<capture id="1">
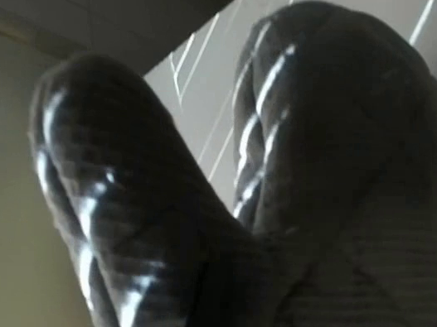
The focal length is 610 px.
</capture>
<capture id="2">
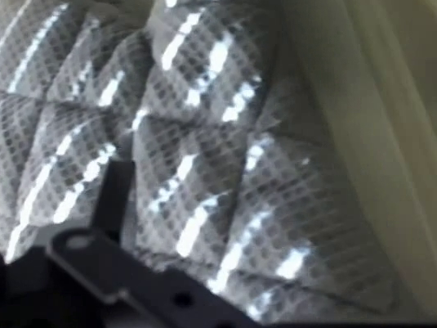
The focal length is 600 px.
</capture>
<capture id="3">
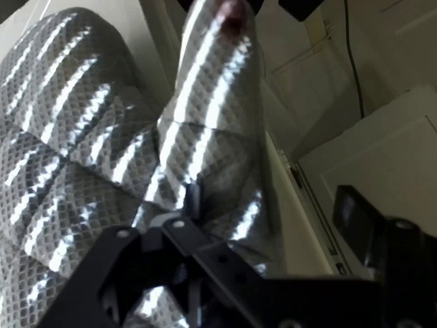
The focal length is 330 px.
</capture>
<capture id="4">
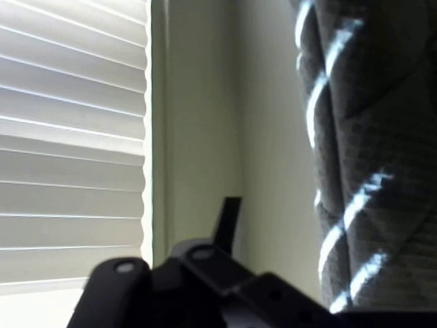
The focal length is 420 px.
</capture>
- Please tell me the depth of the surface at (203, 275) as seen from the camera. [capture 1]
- I'd say 147 millimetres.
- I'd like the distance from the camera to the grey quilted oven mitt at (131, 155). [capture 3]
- I'd say 165 millimetres.
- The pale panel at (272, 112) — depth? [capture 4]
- 390 millimetres.
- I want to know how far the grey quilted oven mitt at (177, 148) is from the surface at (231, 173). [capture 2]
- Roughly 22 millimetres.
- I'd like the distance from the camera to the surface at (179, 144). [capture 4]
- The surface at (179, 144) sits about 375 millimetres away.
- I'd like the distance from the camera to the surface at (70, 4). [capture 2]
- 243 millimetres from the camera.
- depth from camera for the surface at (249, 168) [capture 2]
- It's roughly 197 millimetres from the lens.
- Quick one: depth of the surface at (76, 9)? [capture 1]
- Looks like 591 millimetres.
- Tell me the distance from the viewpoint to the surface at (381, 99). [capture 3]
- The camera is 1066 millimetres from the surface at (381, 99).
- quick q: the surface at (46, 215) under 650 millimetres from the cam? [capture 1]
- Yes
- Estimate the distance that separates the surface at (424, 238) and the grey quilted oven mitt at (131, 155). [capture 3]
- Somewhere around 128 millimetres.
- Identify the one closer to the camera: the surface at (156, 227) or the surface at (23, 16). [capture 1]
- I'd say the surface at (156, 227).
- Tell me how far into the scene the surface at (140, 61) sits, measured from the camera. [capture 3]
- Estimated at 242 millimetres.
